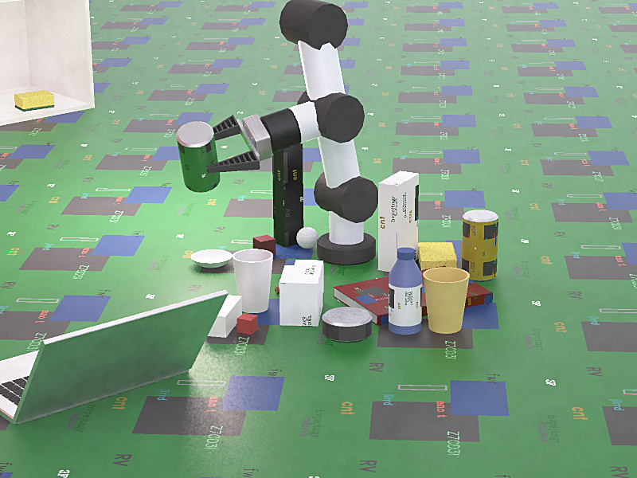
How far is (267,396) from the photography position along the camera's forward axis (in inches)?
93.06

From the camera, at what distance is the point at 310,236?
9.860ft

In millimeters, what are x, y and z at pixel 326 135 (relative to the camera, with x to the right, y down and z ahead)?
(15, -185, 2756)

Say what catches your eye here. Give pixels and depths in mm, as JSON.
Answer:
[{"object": "block", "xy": [264, 244], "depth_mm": 2973}]

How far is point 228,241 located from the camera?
121.00 inches

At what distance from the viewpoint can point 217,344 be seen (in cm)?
256.3

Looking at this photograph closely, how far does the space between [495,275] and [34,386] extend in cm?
98.9

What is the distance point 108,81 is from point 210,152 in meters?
1.844

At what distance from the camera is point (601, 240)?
3061mm

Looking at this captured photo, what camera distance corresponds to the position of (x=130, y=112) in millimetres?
4108

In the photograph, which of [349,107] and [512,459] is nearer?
[512,459]

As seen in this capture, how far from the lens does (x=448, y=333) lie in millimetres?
2601

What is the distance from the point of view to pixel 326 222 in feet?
10.456

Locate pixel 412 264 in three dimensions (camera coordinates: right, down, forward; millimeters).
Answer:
(159, 43, 2576)

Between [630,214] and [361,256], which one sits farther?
[630,214]

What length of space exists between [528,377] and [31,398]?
2.542 feet

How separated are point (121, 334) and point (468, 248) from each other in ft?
2.713

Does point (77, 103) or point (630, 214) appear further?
point (77, 103)
